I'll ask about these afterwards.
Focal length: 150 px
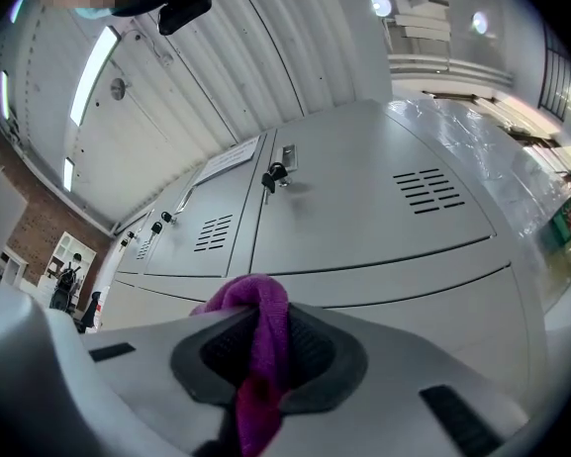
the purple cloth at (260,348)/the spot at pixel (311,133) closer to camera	The purple cloth at (260,348)
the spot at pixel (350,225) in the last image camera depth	140 mm
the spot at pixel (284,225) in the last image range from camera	171 mm
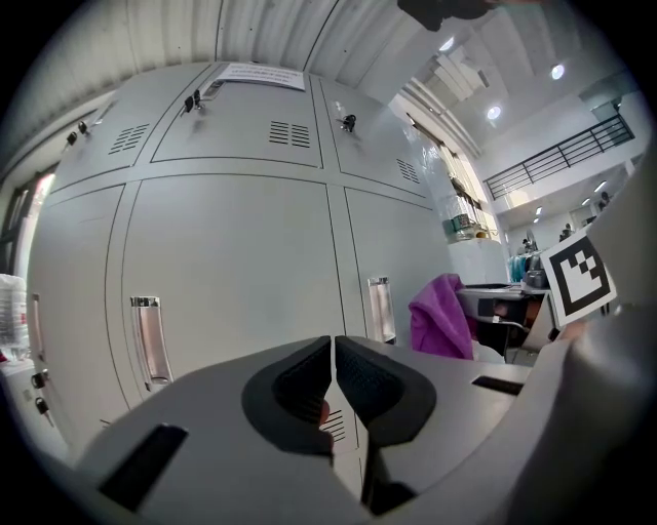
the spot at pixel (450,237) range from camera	471 mm
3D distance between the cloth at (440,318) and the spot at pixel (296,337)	154 mm
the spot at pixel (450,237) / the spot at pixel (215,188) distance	654 mm
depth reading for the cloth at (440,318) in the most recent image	131 mm
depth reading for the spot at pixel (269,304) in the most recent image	155 mm
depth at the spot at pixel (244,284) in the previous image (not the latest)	99 mm
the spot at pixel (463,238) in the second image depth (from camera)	465 mm
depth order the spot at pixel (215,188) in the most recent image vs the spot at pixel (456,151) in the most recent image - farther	The spot at pixel (456,151) in the most recent image
